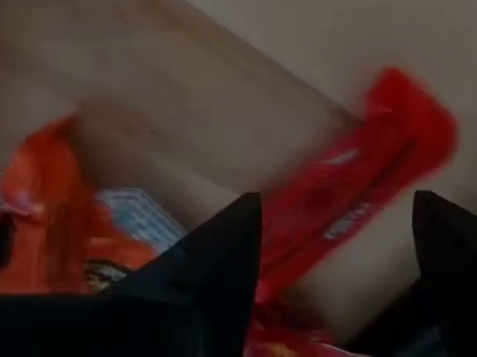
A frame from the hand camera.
fingertips → the red candy at pixel <379, 163> (cm): 1.9
